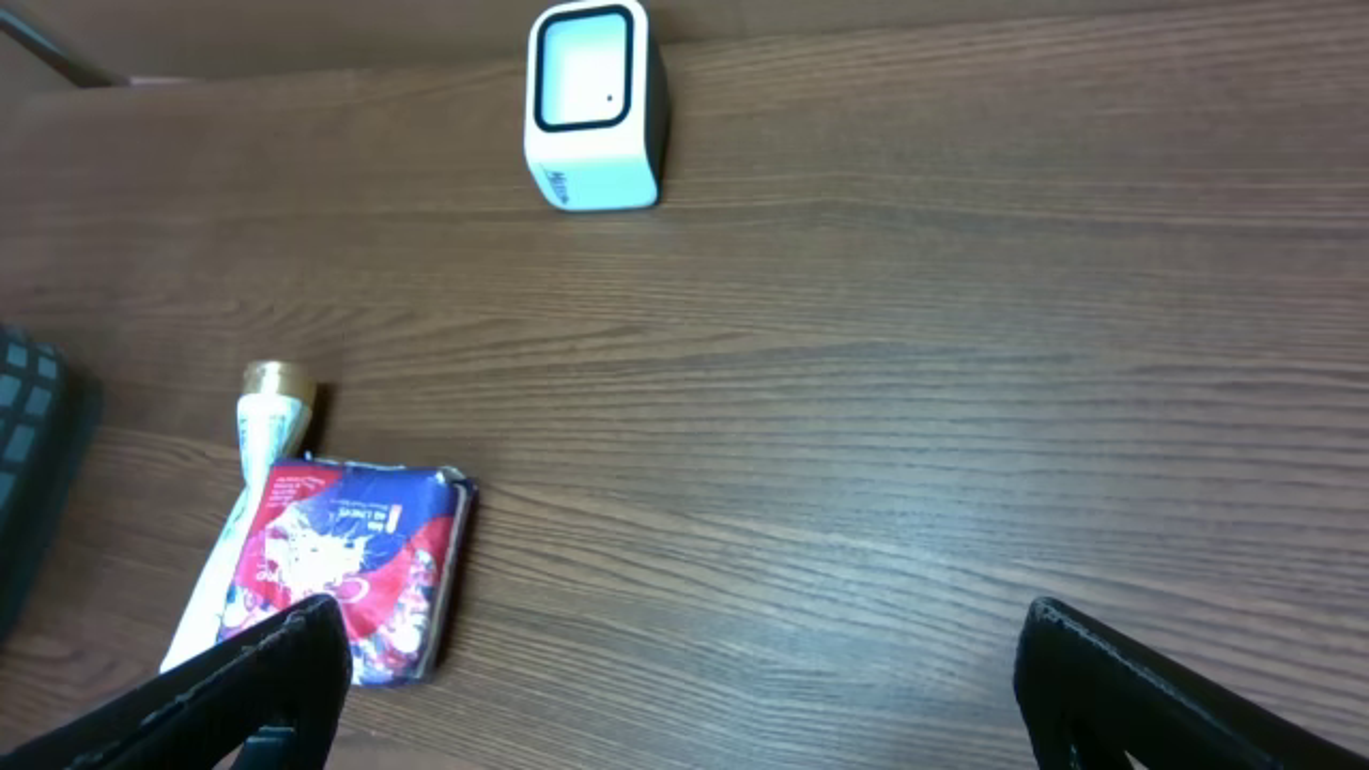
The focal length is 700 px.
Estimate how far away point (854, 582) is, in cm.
37.8
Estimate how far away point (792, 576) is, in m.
0.388
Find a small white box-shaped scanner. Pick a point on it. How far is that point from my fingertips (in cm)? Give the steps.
Where the fingertips would meet: at (676, 636), depth ≈ 9.5 cm
Small white box-shaped scanner: at (595, 125), depth ≈ 46.5 cm
Forward = object depth - fingertip depth = 46.5 - 9.5 = 37.0 cm
Right of the fingertips ≈ -5.5 cm
Down from the fingertips ≈ -20.7 cm
Total distance = sqrt(forward^2 + right^2 + down^2) = sqrt(37.0^2 + (-5.5)^2 + (-20.7)^2) = 42.8 cm
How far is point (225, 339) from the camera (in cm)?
58.0
